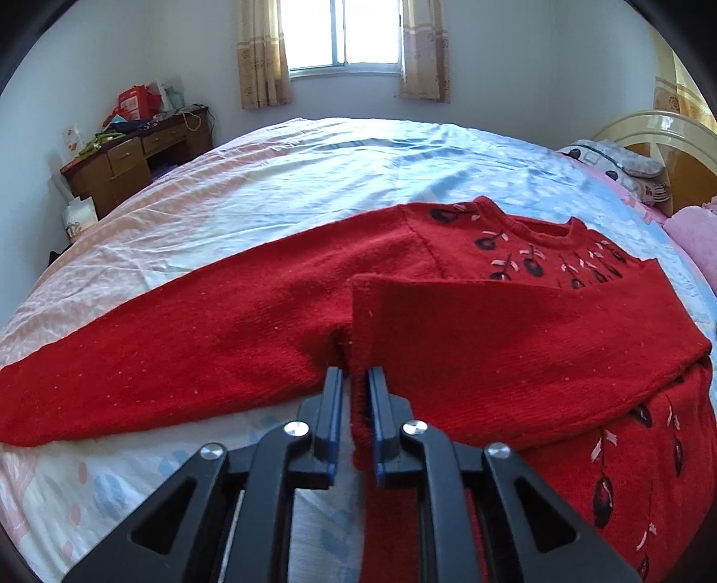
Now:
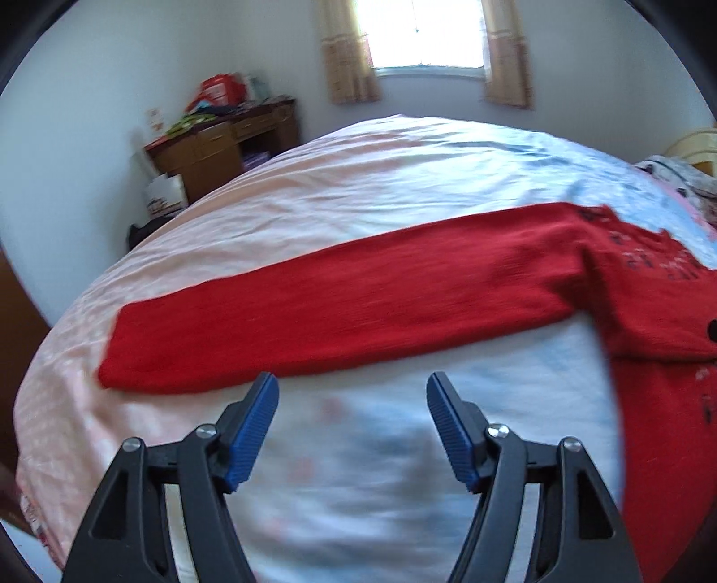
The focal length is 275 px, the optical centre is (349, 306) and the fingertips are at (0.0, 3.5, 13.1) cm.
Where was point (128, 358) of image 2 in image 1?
[2, 416]
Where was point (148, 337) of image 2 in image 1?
[11, 398]
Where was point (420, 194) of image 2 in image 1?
[239, 220]
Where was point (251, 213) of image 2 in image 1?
[90, 265]
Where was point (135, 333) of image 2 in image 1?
[5, 395]
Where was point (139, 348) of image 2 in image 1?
[8, 407]
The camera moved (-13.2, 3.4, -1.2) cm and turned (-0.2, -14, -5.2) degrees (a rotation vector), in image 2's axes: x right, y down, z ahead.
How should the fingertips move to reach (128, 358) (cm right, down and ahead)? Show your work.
Same point in image 1: (2, 416)
Lens distortion: too large to triangulate
Depth by eye ≈ 14.6 cm
Right of the camera ≈ -15.7 cm
Down from the camera ≈ 3.7 cm
Offset = (right, down, depth) - fingertips = (-15.7, 3.7, 14.6) - (0.0, 3.5, 13.1) = (-15.7, 0.2, 1.5) cm
If I closed now, would that point be between the fingertips? no
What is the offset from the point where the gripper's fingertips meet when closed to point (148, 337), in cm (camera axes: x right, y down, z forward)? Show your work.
Same point in image 1: (11, 398)
Lens distortion: too large to triangulate
Depth by eye ≈ 16.3 cm
Right of the camera ≈ -14.9 cm
Down from the camera ≈ 2.3 cm
Offset = (right, down, depth) - fingertips = (-14.9, 2.3, 16.3) - (0.0, 3.5, 13.1) = (-14.9, -1.2, 3.2) cm
If I closed now, would that point be between the fingertips? no
